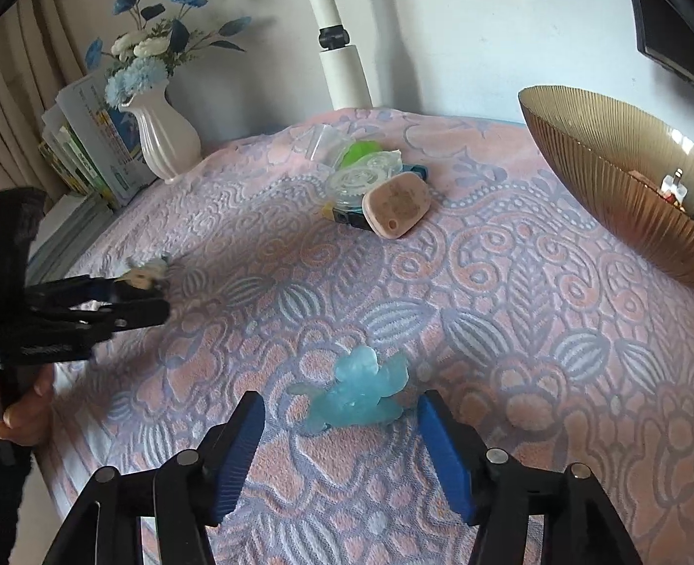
- farther from viewpoint the pink tag located at (397,206) vs the surface at (532,172): The surface at (532,172)
- which nearer the doll located at (146,273) vs the white vase located at (168,138): The doll
- the white pole located at (340,64) z distance from camera: 28.8 centimetres
- closer one (the surface at (199,186), the surface at (531,194)): The surface at (531,194)
